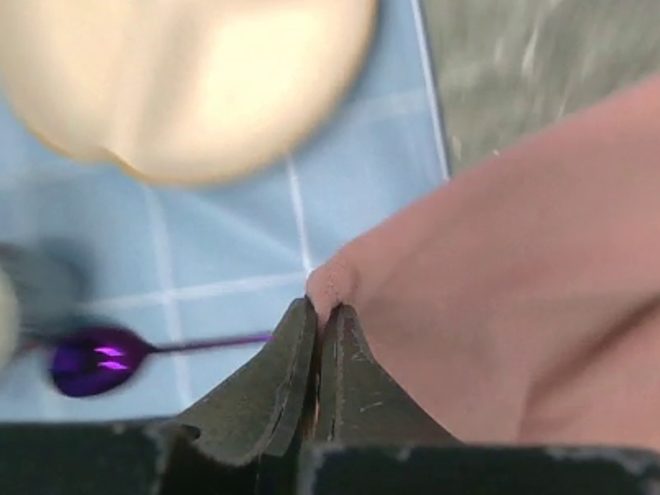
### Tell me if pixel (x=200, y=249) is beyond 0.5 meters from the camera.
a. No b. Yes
a. No

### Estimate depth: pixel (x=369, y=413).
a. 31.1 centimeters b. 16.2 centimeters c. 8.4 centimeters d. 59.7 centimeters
c. 8.4 centimeters

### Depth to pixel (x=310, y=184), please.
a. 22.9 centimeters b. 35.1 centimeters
b. 35.1 centimeters

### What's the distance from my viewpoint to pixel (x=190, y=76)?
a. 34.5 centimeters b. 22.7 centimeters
a. 34.5 centimeters

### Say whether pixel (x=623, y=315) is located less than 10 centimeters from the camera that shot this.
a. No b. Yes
a. No

